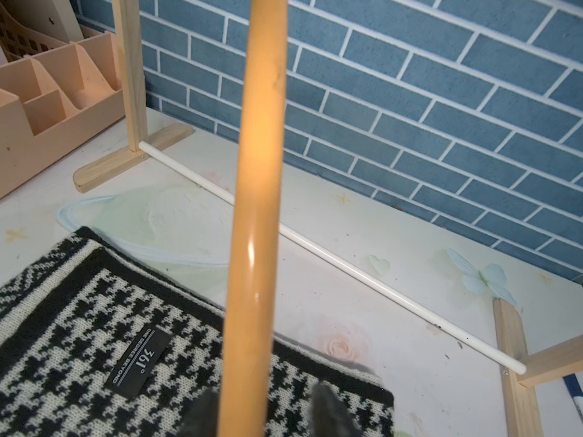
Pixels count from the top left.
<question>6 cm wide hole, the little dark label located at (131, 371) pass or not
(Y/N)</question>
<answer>Y.</answer>
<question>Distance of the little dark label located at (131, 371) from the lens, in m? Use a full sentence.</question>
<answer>The little dark label located at (131, 371) lies at roughly 0.231 m from the camera.</answer>
